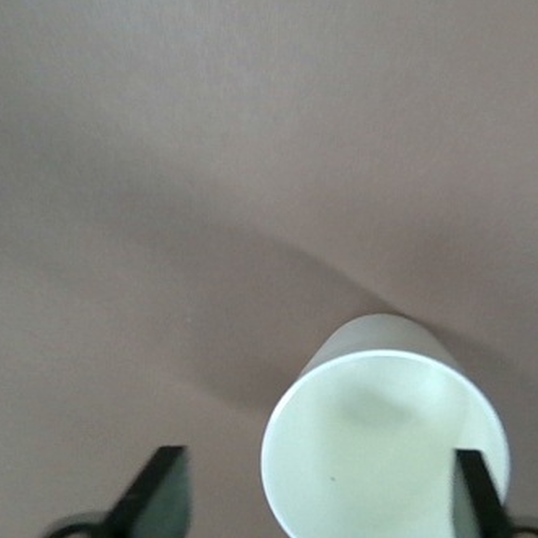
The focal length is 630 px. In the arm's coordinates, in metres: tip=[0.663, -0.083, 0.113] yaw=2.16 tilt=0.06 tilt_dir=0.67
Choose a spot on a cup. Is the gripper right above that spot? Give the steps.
Cup: pixel (332, 494)
Spot straight below the gripper: (332, 361)
Error right in the image ≈ 0.001 m
Error up in the image ≈ -0.032 m
Image right, in the arm's axes = (cos(yaw), sin(yaw)) = (cos(2.16), sin(2.16)) = (-0.556, 0.831)
Image up, in the arm's axes = (-sin(yaw), cos(yaw)) = (-0.831, -0.556)
Move = error right × image right + error up × image up = 0.001 × (-0.556, 0.831) + (-0.032) × (-0.831, -0.556) = (0.026, 0.019) m
Target = tip + move = (0.663, -0.083) + (0.026, 0.019) = (0.689, -0.064) m
Distance to move = √(0.026² + 0.019²) = 0.032 m
Lined up (within 0.02 m)? 0.032 ≥ 0.02, so no
